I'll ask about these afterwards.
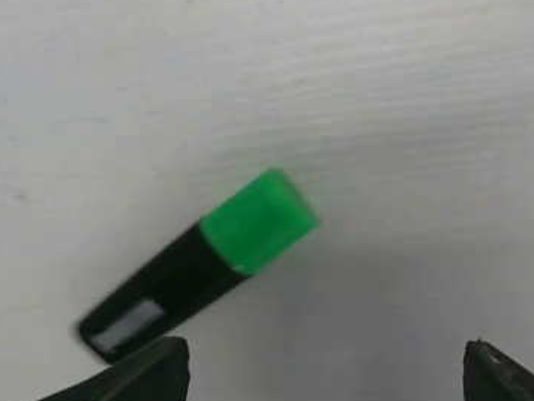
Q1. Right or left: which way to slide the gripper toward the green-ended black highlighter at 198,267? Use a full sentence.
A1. Measured against the claw, the green-ended black highlighter at 198,267 lies left.

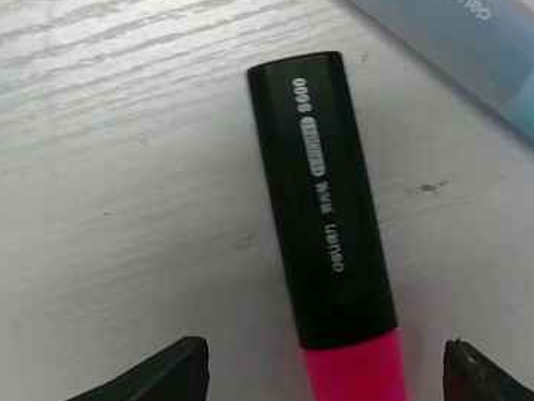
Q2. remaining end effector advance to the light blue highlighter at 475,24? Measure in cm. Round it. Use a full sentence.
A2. The forward distance from the fingertips along the tool axis to the light blue highlighter at 475,24 is 5 centimeters.

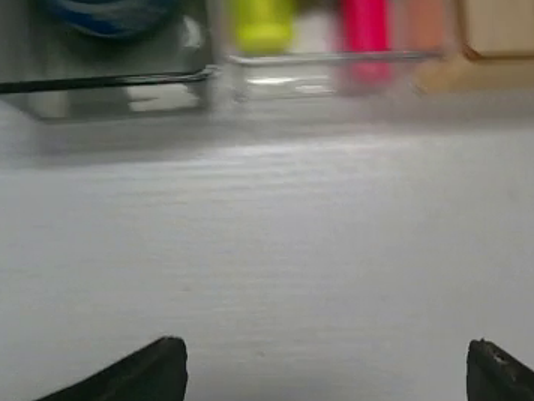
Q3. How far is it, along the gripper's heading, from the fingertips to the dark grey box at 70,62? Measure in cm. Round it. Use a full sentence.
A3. Counting only the direction the gripper points, the dark grey box at 70,62 is ahead of the jaw tips by 14 centimeters.

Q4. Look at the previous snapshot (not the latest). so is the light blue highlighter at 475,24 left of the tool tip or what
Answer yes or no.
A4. No.

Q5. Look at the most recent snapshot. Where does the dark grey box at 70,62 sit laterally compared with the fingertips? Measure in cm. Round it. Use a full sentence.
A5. For the fingers to line up with the dark grey box at 70,62, the hand should shift 11 centimeters left.

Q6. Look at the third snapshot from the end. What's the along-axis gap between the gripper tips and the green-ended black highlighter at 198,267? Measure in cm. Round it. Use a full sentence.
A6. Projected onto the approach axis, the distance from the fingertips to the green-ended black highlighter at 198,267 comes to 6 centimeters.

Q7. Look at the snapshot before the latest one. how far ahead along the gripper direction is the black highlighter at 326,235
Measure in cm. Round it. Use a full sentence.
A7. The approach-axis offset between the TCP and the black highlighter at 326,235 is 2 centimeters.

